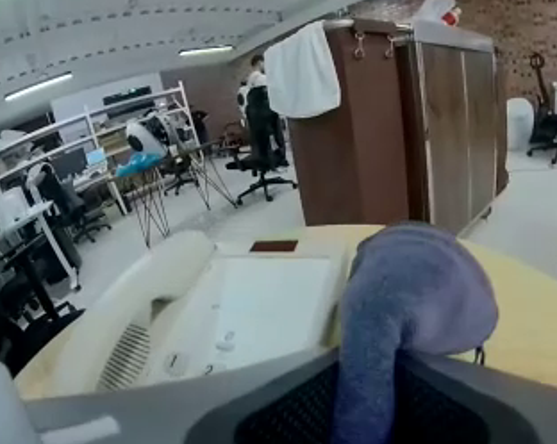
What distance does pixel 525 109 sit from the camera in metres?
2.04

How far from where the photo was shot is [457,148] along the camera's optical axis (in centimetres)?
88.1

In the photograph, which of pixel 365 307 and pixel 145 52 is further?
pixel 145 52

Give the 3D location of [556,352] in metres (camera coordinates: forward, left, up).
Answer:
(0.096, -0.162, -0.086)

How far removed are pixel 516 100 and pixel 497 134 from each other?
2.16 meters

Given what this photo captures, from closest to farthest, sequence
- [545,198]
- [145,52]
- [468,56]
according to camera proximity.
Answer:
[468,56] < [545,198] < [145,52]

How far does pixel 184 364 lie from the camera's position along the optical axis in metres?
0.15

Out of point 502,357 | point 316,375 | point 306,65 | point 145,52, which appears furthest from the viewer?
point 145,52

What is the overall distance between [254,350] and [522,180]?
242.2cm

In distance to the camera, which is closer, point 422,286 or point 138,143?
point 422,286

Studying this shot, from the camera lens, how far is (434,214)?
34.61 inches

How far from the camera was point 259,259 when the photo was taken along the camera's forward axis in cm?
19.1

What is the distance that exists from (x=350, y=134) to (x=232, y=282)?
609mm

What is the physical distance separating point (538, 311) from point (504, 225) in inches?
61.16

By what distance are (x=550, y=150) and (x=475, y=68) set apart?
2280 millimetres

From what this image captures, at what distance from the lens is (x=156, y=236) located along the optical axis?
2.92 metres

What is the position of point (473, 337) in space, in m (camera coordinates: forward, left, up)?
(0.095, -0.085, -0.056)

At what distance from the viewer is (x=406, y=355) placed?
0.08 metres

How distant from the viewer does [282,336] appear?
138 mm

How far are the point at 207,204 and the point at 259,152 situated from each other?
1.03m

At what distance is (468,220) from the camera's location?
1.05 metres

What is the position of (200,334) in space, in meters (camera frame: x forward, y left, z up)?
(0.162, 0.049, -0.066)

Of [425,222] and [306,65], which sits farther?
[425,222]
